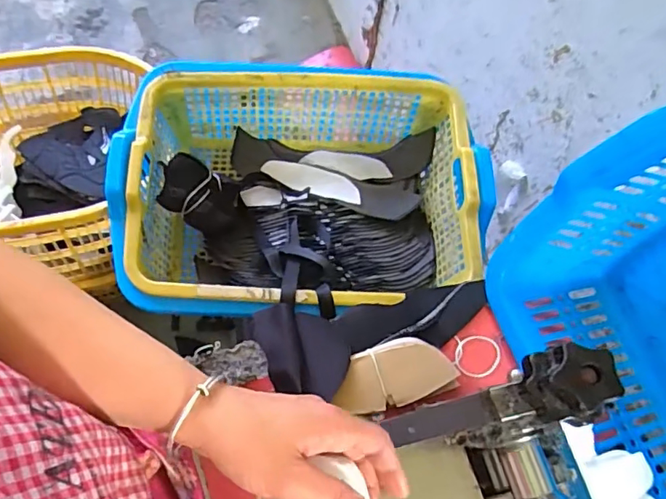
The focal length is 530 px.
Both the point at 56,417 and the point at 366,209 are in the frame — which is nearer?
the point at 56,417

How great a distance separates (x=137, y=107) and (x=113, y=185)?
0.15 meters

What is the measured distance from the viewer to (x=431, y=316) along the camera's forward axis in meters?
0.64

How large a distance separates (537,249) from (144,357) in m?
0.47

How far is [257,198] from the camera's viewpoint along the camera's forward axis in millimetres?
846

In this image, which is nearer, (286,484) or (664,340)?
(286,484)

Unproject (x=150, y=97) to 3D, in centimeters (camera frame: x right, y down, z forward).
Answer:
(-27.4, -22.6, 78.3)

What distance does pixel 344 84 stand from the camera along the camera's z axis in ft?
2.77

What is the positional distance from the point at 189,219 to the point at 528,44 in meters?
0.63

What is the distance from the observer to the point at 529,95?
977mm

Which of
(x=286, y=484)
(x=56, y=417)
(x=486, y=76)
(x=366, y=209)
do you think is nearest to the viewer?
(x=56, y=417)

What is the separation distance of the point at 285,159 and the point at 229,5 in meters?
1.08

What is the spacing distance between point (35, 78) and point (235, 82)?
1.789 ft

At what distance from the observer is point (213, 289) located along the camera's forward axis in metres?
0.68

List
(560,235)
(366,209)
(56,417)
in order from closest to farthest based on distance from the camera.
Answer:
(56,417) → (560,235) → (366,209)

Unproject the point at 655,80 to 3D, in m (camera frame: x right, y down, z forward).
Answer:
(0.403, -0.211, 0.735)

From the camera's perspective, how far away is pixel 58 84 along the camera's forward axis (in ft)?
3.61

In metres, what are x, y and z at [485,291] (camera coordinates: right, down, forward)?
(0.183, 0.053, 0.665)

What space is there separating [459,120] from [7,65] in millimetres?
893

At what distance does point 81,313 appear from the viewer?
0.30 m

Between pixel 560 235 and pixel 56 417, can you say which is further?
pixel 560 235

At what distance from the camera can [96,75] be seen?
1.10 m

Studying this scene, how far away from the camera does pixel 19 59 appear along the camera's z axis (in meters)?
1.05
